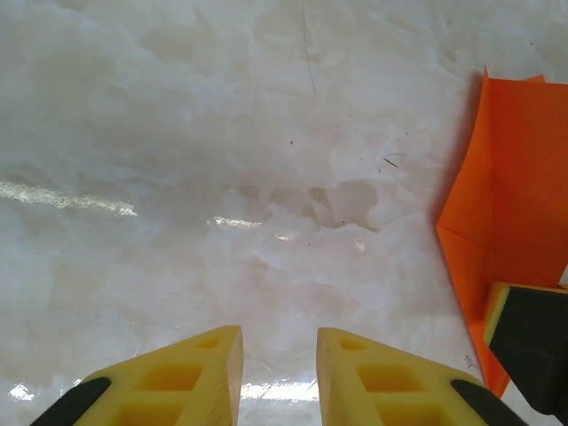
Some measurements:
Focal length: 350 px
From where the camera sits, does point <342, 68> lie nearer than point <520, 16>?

yes

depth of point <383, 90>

18.8 cm

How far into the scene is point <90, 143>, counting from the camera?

14.9 cm

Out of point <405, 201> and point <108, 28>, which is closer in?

point <108, 28>

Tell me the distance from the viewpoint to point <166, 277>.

16.0 cm

